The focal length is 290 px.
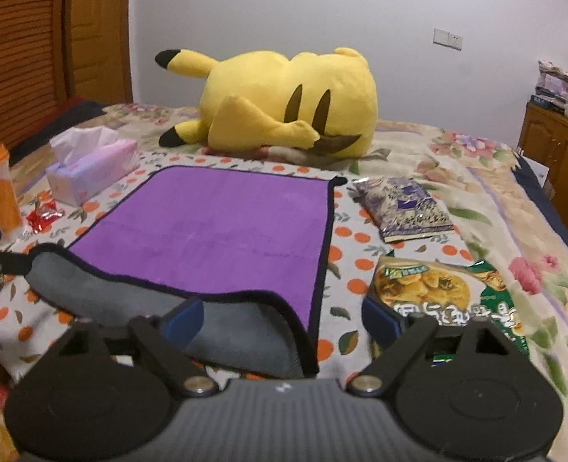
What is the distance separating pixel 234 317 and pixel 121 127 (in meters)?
0.787

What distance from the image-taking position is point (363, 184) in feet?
1.288

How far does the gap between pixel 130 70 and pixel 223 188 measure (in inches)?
73.09

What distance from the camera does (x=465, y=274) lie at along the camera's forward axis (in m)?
0.225

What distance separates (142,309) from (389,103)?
161.5 centimetres

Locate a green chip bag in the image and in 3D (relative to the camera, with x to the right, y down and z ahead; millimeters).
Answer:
(449, 289), at (141, 49, 211)

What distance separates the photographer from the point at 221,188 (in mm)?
410

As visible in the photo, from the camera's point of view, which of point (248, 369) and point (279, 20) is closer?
point (248, 369)

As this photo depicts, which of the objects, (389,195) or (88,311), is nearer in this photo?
(88,311)

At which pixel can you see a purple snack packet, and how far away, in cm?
(407, 208), 34.6 cm

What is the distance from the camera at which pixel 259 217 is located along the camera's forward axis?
35.3 centimetres

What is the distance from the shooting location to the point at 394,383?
56 mm

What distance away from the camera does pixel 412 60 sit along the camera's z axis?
1247 mm

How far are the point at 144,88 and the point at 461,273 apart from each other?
2.117m

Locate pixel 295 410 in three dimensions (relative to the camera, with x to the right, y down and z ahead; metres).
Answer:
(0.002, 0.035, 0.048)

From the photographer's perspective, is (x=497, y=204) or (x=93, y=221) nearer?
(x=93, y=221)

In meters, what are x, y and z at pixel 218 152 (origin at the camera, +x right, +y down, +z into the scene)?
(-0.140, -0.166, 0.583)

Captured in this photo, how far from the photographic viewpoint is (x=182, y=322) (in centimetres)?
10.7

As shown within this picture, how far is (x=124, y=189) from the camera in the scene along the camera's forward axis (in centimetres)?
40.9
